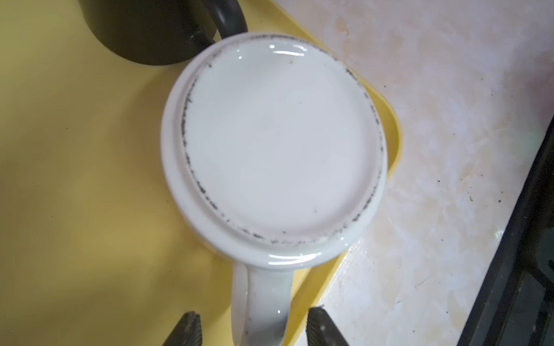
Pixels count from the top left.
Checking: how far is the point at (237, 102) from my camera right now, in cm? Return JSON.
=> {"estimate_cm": 8.7}
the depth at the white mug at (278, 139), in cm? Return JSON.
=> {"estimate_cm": 8.9}
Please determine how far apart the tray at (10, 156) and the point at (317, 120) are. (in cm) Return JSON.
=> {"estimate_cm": 16.0}
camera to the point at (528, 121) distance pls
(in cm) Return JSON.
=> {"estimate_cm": 25.6}
